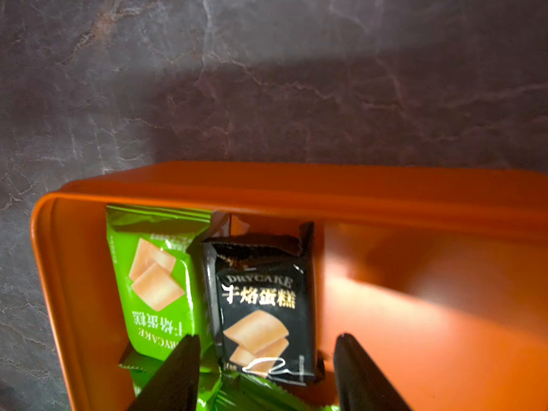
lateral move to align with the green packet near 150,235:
Left: 5.0 cm
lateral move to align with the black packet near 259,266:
Left: 0.3 cm
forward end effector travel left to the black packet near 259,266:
2.8 cm
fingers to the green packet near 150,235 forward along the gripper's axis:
3.5 cm
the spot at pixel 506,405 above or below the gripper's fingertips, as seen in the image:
Below
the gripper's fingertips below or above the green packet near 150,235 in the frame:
Below
